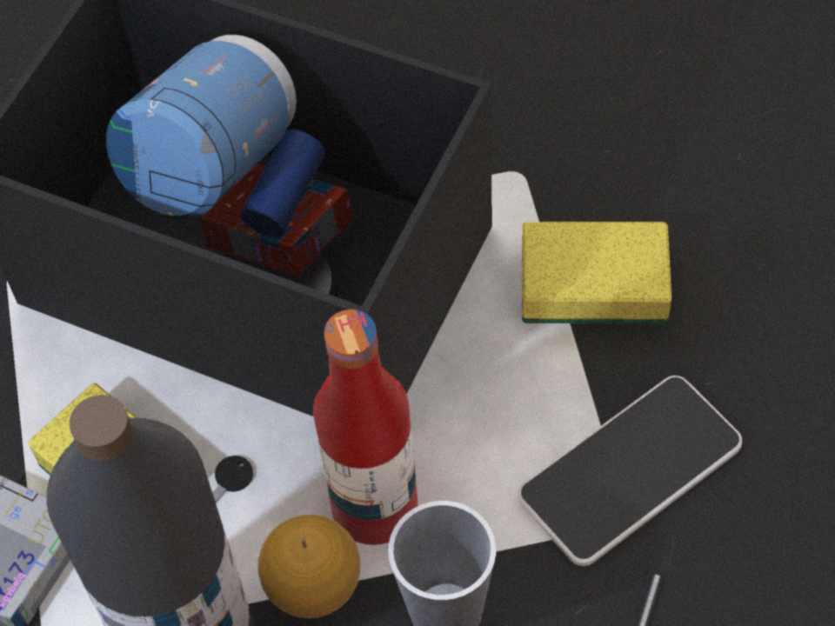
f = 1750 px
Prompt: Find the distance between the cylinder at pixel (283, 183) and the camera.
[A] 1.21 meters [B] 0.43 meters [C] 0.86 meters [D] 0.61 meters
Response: [A] 1.21 meters

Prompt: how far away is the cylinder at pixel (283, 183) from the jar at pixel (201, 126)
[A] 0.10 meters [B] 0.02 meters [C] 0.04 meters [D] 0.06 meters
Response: [A] 0.10 meters

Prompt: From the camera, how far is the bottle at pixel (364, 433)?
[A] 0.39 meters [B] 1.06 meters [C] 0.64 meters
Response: [B] 1.06 meters

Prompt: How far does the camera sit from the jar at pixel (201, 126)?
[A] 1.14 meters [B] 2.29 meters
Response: [A] 1.14 meters

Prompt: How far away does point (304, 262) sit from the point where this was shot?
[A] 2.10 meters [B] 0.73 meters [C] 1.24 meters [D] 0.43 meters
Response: [C] 1.24 meters

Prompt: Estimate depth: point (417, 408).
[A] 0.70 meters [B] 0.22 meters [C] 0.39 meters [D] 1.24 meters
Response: [D] 1.24 meters

